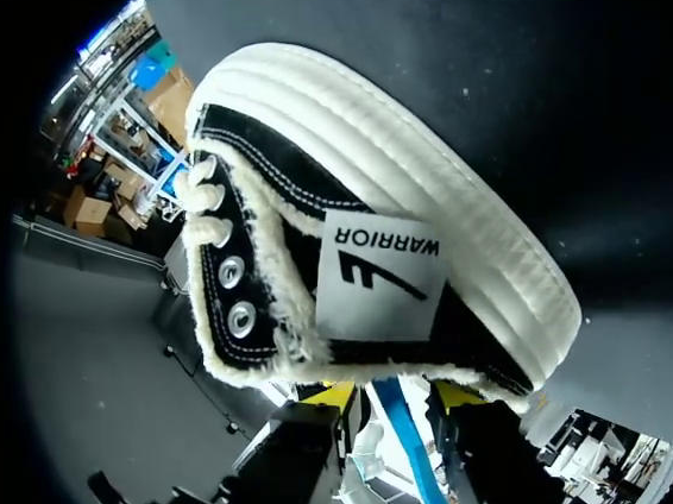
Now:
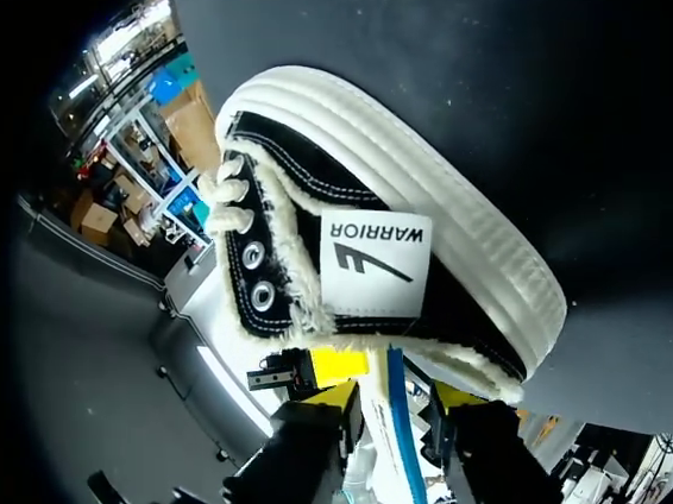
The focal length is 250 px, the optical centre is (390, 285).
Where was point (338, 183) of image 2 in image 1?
[324, 193]
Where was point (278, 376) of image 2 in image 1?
hidden
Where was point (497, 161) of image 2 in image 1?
[519, 165]
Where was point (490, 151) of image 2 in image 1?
[511, 153]
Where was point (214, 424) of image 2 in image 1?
[224, 397]
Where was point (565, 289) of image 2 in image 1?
[578, 302]
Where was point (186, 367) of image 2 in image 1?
[192, 343]
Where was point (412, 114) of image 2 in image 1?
[411, 99]
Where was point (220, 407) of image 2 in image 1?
hidden
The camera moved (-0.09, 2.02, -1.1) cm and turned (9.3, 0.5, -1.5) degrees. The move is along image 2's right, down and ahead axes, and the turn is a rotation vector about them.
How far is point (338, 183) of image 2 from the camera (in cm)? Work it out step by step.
Same point in image 1: (324, 193)
Lens distortion: too large to triangulate
Depth by eye ≈ 8.6 cm
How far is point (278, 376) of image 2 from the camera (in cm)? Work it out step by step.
Same point in image 1: hidden, so can't triangulate
Depth by eye ≈ 17.6 cm
